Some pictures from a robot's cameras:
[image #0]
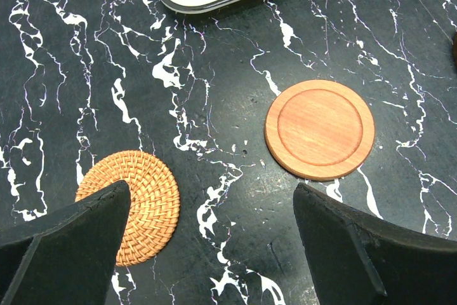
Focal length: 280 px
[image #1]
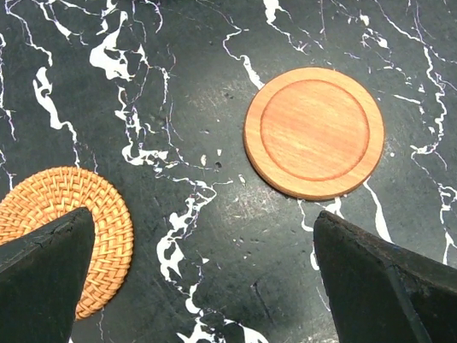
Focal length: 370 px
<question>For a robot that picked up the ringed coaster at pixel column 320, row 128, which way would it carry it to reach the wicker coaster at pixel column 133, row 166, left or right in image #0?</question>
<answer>left</answer>
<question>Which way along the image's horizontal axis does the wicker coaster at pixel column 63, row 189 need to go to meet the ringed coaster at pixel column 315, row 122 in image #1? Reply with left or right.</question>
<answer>right</answer>
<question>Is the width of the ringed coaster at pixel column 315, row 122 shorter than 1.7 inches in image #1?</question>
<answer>nope</answer>
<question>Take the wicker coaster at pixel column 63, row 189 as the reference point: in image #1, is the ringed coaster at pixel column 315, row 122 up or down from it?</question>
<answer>up</answer>
